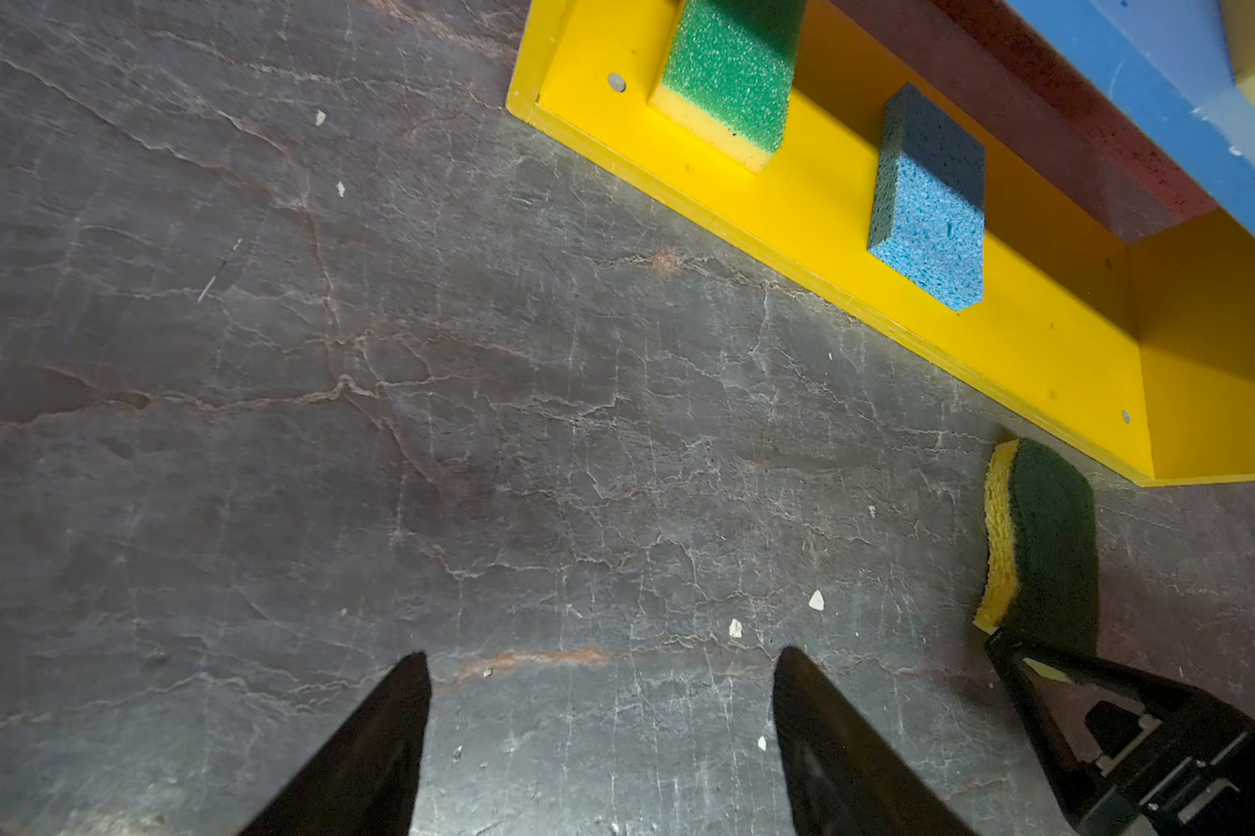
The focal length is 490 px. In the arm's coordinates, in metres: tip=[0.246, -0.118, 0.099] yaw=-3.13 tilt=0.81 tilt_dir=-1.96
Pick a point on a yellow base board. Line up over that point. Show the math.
Yellow base board: pixel (1042, 347)
Spot straight below the gripper: (498, 617)
Offset right in the picture ≈ 0.361 m
Offset up in the picture ≈ 0.142 m
Picture right, in the arm's axes = (cos(yaw), sin(yaw)) = (cos(-3.13), sin(-3.13)) = (-1.000, -0.012)
Picture up, in the arm's axes = (-sin(yaw), cos(yaw)) = (0.012, -1.000)
Move = offset right * picture right + offset up * picture up = 0.361 * (-1.000, -0.012) + 0.142 * (0.012, -1.000) = (-0.359, -0.146) m
New position = tip + move = (0.246, -0.118) + (-0.359, -0.146) = (-0.113, -0.264) m
Distance to move = sqrt((-0.359)^2 + (-0.146)^2) = 0.388 m
Already lined up (within 0.02 m)? 0.388 >= 0.02, so no
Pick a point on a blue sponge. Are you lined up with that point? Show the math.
Blue sponge: pixel (932, 170)
Spot straight below the gripper: (498, 617)
Offset right in the picture ≈ 0.247 m
Offset up in the picture ≈ 0.228 m
Picture right, in the arm's axes = (cos(yaw), sin(yaw)) = (cos(-3.13), sin(-3.13)) = (-1.000, -0.012)
Picture up, in the arm's axes = (-sin(yaw), cos(yaw)) = (0.012, -1.000)
Move = offset right * picture right + offset up * picture up = 0.247 * (-1.000, -0.012) + 0.228 * (0.012, -1.000) = (-0.244, -0.231) m
New position = tip + move = (0.246, -0.118) + (-0.244, -0.231) = (0.002, -0.349) m
Distance to move = sqrt((-0.244)^2 + (-0.231)^2) = 0.336 m
Lined up (within 0.02 m)? 0.336 >= 0.02, so no
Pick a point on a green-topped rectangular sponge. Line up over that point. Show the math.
Green-topped rectangular sponge: pixel (724, 83)
Spot straight below the gripper: (498, 617)
Offset right in the picture ≈ 0.091 m
Offset up in the picture ≈ 0.225 m
Picture right, in the arm's axes = (cos(yaw), sin(yaw)) = (cos(-3.13), sin(-3.13)) = (-1.000, -0.012)
Picture up, in the arm's axes = (-sin(yaw), cos(yaw)) = (0.012, -1.000)
Move = offset right * picture right + offset up * picture up = 0.091 * (-1.000, -0.012) + 0.225 * (0.012, -1.000) = (-0.088, -0.226) m
New position = tip + move = (0.246, -0.118) + (-0.088, -0.226) = (0.158, -0.344) m
Distance to move = sqrt((-0.088)^2 + (-0.226)^2) = 0.243 m
Already lined up (within 0.02 m)? 0.243 >= 0.02, so no
